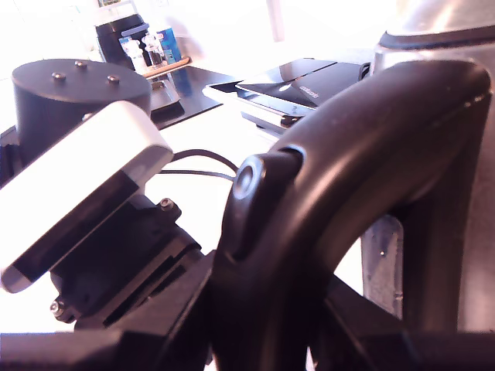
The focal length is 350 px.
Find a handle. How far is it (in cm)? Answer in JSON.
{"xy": [379, 144], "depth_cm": 7.8}
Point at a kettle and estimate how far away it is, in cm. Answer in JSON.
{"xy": [454, 286], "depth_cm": 10.7}
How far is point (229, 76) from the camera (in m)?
1.044
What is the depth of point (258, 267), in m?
0.085
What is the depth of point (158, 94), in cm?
97.1
